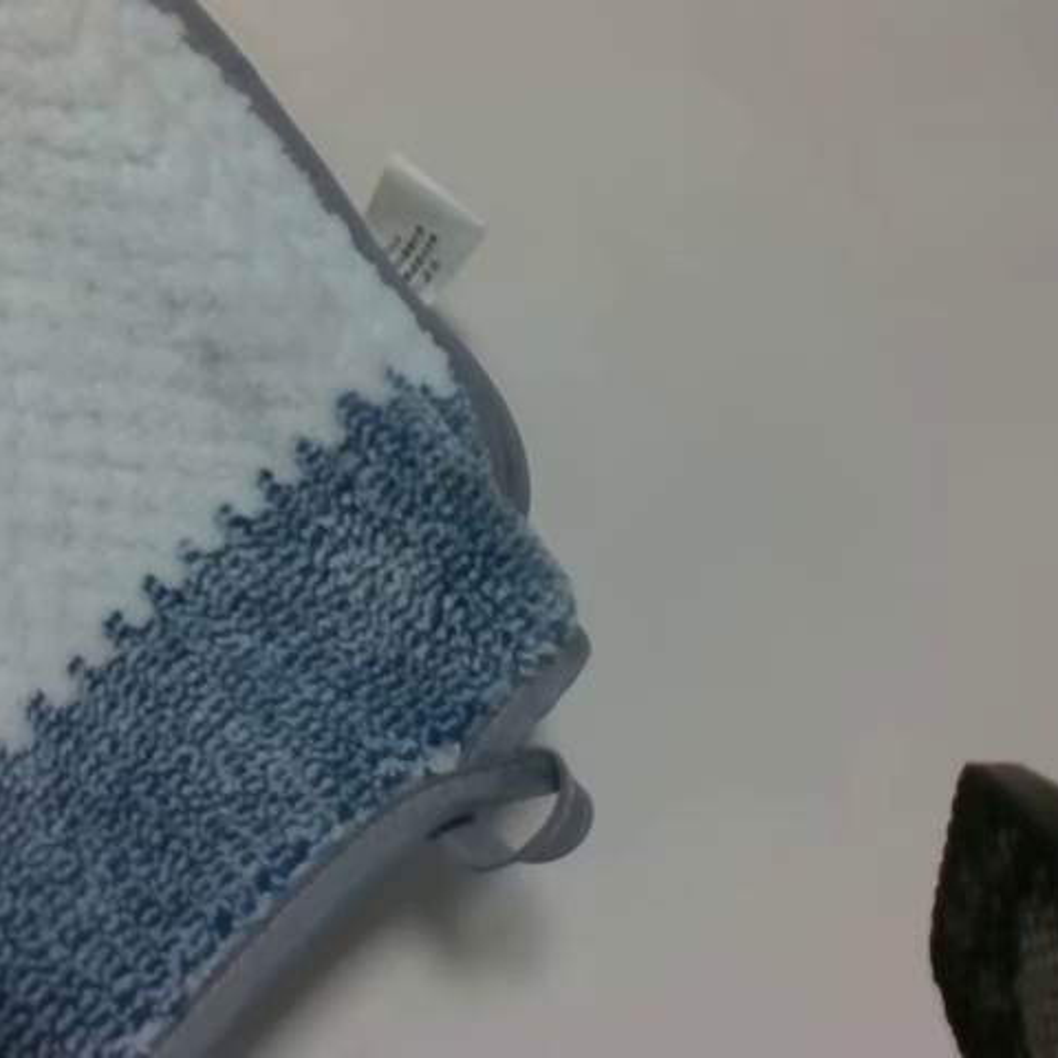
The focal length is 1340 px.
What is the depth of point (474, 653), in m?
0.199
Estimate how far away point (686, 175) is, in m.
0.273
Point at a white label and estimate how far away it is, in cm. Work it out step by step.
Location: (426, 225)
Endpoints: (373, 196), (459, 266)
Apparent span = √((459 - 373)² + (266 - 196)²) = 111 px
Real span ≈ 1.9 cm
Depth = focal length · real span / apparent span = 1340 · 1.9 / 111 = 22.9 cm
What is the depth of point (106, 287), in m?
0.201
